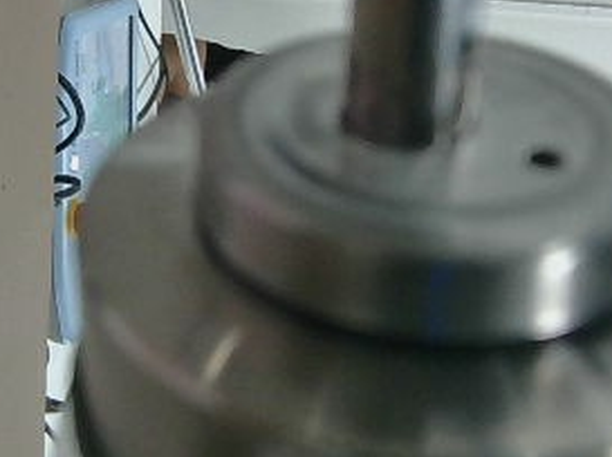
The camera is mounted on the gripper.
> In this picture, how far from the camera is the point at <487, 341>, in centimeters?
13.6 cm
> In this picture, how far from the camera is the point at <409, 274>, in centimeters?
13.2 cm
> In this picture, how far from the camera is the point at <151, 137>, in centimeters?
17.7 cm
